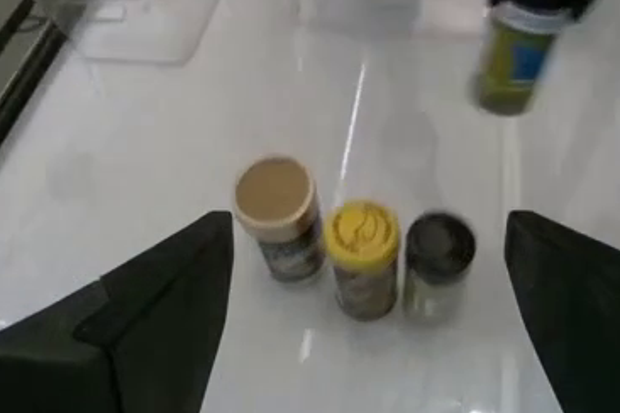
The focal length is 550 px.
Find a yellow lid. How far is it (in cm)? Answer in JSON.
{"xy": [363, 225], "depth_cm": 35.7}
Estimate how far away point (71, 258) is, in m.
0.488
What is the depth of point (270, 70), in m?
0.599
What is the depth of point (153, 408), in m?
0.070
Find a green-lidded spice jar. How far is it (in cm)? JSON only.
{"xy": [529, 16], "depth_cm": 31.9}
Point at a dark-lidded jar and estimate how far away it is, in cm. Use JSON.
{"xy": [439, 234], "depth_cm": 35.1}
